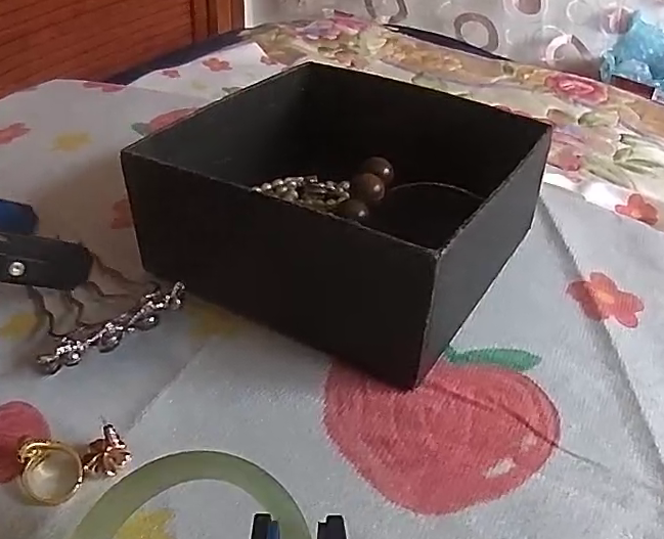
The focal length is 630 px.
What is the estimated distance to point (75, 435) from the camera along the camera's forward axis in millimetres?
184

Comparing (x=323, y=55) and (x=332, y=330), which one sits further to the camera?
(x=323, y=55)

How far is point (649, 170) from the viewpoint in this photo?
985 millimetres

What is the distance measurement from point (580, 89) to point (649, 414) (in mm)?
1193

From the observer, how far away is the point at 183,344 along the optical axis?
22.0cm

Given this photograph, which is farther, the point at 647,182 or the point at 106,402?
the point at 647,182

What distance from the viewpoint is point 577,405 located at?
20.1cm

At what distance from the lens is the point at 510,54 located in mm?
1954

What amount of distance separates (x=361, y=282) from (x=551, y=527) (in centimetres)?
9.2

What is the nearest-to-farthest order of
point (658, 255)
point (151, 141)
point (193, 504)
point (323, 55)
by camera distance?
point (193, 504) → point (151, 141) → point (658, 255) → point (323, 55)

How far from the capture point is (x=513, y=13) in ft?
6.139

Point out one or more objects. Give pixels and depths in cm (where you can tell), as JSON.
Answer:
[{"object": "gold ring", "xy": [48, 469]}, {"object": "silver hair comb", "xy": [107, 331], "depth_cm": 21.8}, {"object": "black open box", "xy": [302, 265], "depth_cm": 19.9}]

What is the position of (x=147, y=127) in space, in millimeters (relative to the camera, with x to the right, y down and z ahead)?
(-113, -92, 378)

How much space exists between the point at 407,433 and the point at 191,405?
0.069 metres

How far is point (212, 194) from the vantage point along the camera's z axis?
0.672 feet

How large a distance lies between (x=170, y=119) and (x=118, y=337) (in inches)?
8.23

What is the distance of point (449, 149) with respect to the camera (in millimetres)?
281

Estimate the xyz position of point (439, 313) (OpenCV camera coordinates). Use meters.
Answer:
(0.033, 0.013, 0.192)
